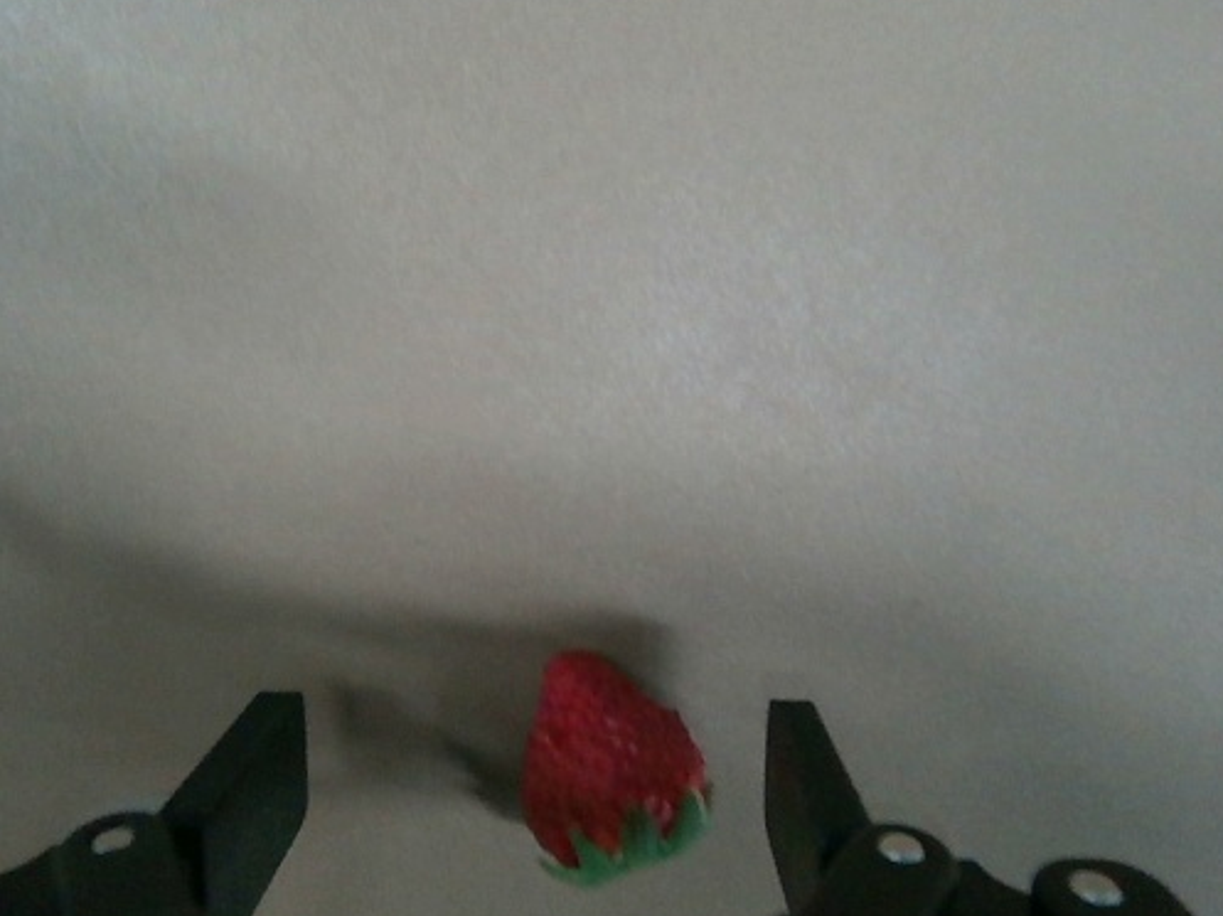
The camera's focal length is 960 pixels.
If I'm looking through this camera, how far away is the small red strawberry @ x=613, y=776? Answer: It's about 14.4 centimeters away.
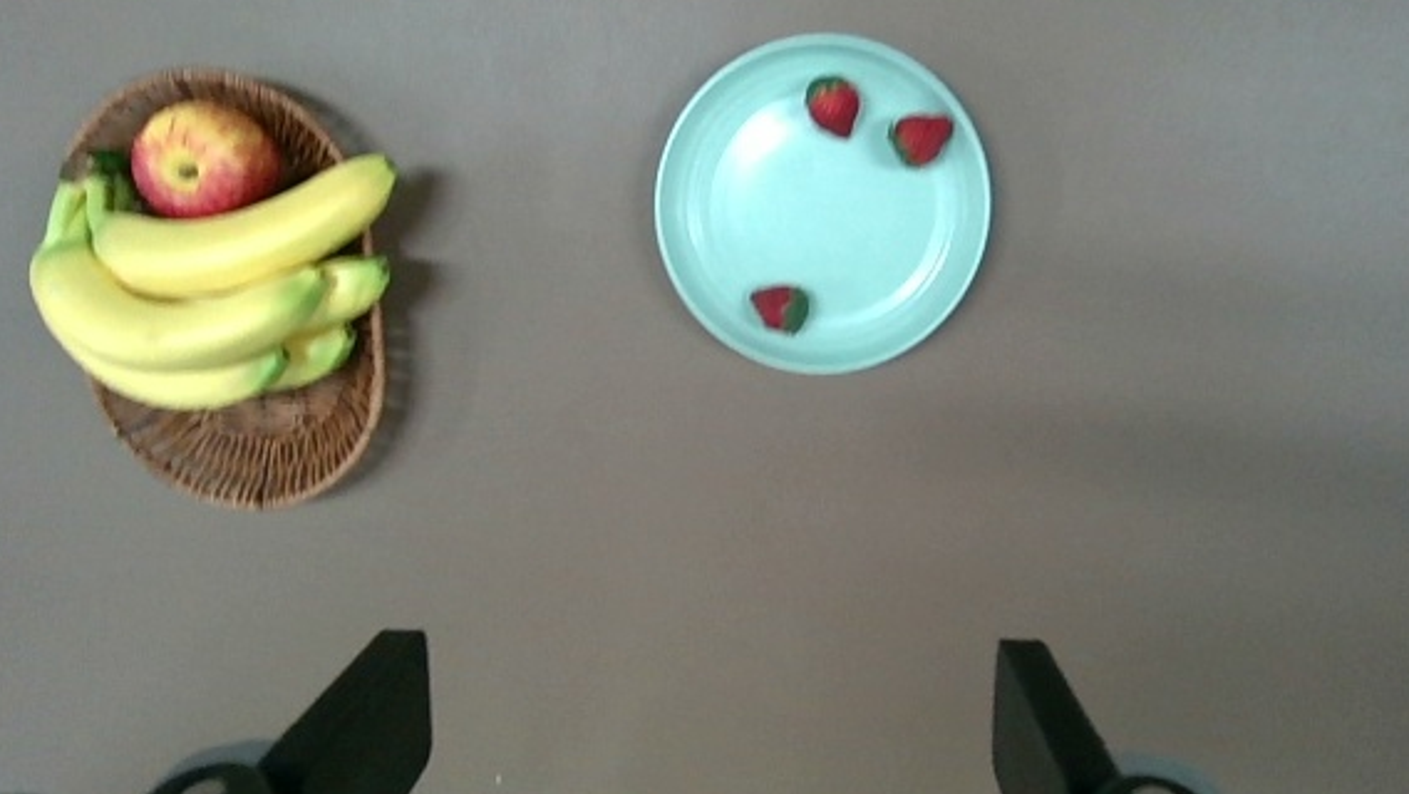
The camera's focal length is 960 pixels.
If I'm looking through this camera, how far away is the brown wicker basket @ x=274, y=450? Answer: It's about 64.2 centimeters away.
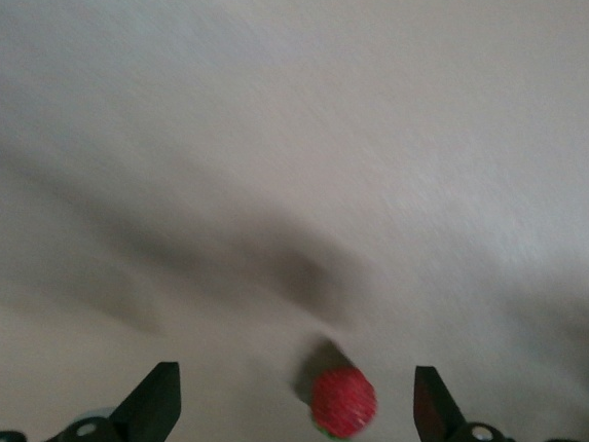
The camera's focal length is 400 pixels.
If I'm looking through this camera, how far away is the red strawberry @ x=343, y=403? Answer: It's about 18.3 centimeters away.
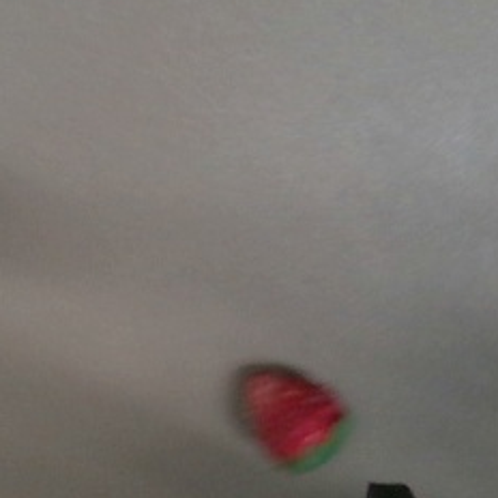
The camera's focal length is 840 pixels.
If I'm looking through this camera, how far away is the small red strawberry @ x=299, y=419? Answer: It's about 29.2 centimeters away.
